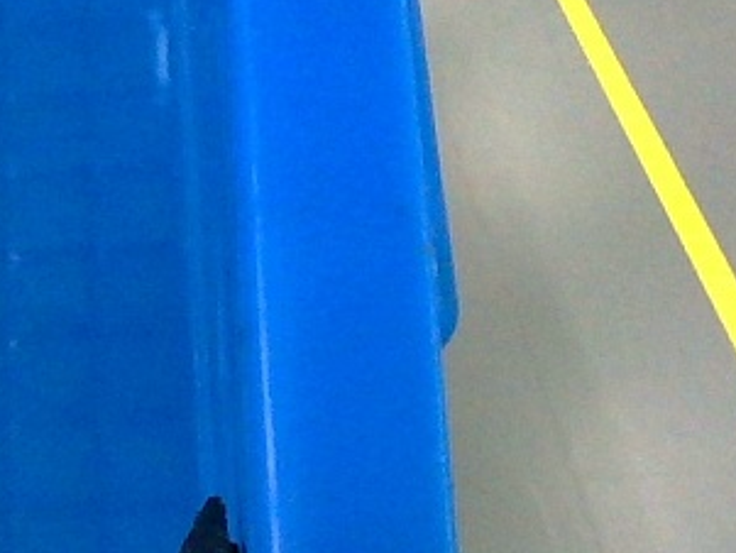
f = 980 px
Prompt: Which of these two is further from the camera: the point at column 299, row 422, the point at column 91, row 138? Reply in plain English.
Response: Probably the point at column 91, row 138.

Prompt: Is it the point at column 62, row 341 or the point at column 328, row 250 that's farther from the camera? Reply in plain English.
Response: I think the point at column 62, row 341.

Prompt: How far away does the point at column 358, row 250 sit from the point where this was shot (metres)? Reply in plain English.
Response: Around 0.079 meters.

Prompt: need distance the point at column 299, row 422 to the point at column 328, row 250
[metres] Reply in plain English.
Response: Roughly 0.014 meters in a straight line.

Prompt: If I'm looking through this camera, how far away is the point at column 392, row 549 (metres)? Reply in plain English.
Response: That's 0.075 meters.

